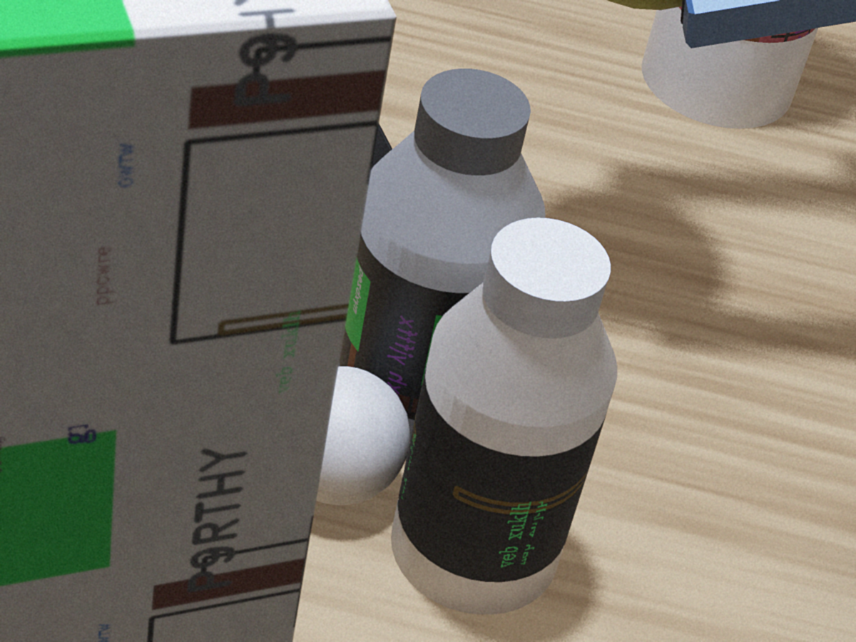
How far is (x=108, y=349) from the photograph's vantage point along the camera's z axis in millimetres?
254

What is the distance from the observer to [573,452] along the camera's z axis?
0.480 m

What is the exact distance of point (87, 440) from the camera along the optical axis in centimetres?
26.6

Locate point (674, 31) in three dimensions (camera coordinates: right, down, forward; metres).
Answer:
(0.091, -0.107, 0.688)

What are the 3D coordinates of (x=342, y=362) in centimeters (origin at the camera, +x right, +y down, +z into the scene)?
(-2.6, 1.3, 55.8)

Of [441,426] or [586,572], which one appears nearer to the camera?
[441,426]

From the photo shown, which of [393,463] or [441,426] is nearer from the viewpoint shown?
[441,426]

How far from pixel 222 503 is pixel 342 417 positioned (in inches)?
9.01

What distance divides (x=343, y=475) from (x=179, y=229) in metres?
0.280

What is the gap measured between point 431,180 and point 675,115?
22.4 centimetres

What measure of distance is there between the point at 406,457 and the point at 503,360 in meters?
0.081

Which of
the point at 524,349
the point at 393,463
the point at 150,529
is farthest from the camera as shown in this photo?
the point at 393,463

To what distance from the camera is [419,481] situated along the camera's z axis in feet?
1.644

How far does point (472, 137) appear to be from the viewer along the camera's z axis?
0.489m

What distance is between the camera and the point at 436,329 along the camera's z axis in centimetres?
48.5

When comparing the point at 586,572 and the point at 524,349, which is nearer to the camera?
the point at 524,349

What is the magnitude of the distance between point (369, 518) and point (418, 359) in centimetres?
4.9

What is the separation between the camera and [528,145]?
2.216 feet

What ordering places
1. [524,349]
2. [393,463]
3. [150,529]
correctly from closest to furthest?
[150,529] < [524,349] < [393,463]

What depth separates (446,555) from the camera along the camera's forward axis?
0.507 meters

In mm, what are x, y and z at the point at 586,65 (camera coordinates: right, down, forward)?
(61, -99, 716)

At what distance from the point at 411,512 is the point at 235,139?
11.31 inches

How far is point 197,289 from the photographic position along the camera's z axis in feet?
0.825
